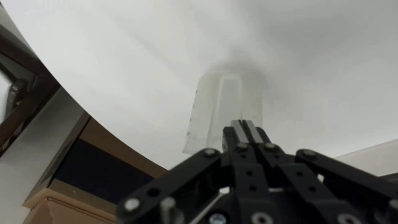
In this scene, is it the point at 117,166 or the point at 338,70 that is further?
the point at 117,166

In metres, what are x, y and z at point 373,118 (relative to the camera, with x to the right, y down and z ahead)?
(0.215, 0.006, 0.283)

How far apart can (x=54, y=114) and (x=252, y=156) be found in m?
1.250

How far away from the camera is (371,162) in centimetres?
31.7

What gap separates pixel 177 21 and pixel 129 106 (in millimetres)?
170

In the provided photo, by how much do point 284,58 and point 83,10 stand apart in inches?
8.11

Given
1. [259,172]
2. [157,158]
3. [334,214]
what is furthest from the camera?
[157,158]

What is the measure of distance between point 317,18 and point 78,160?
2.656 ft

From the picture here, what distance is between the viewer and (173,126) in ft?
1.208

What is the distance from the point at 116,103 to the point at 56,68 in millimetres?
87

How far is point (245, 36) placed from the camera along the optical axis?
0.716 ft

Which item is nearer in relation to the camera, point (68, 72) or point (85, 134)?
point (68, 72)

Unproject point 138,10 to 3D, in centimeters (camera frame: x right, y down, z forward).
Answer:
(-5.9, -9.8, 21.6)

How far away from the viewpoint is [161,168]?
3.197 feet

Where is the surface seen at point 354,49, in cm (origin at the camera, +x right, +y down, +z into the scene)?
(14.3, -5.9, 21.3)

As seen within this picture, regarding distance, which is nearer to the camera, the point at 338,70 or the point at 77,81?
the point at 338,70

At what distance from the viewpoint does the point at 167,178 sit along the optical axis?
10.1cm

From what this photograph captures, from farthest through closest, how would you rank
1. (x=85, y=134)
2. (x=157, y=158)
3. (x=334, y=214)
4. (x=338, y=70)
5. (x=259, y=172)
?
(x=85, y=134) > (x=157, y=158) > (x=338, y=70) > (x=259, y=172) > (x=334, y=214)

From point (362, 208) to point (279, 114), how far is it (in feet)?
0.680

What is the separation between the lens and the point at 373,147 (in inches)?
12.81

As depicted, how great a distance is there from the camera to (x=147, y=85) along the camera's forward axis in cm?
29.8

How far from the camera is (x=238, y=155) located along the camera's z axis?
0.122 meters

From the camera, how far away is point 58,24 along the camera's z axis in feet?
0.804
